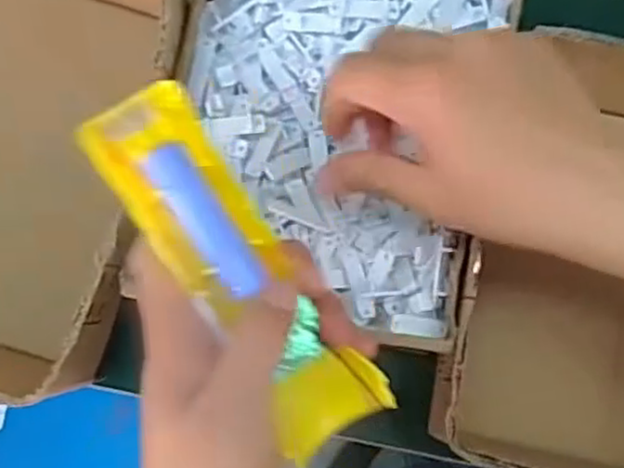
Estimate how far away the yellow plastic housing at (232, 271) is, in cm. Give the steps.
Endpoints: (127, 97), (346, 429)
True size: about 16.3 cm
Size in the image = sqrt((346 - 127)^2 + (429 - 97)^2) = 398 px
Focal length: about 700 px
Depth = focal length * true size / size in the image = 700 * 16.3 / 398 = 28.7 cm
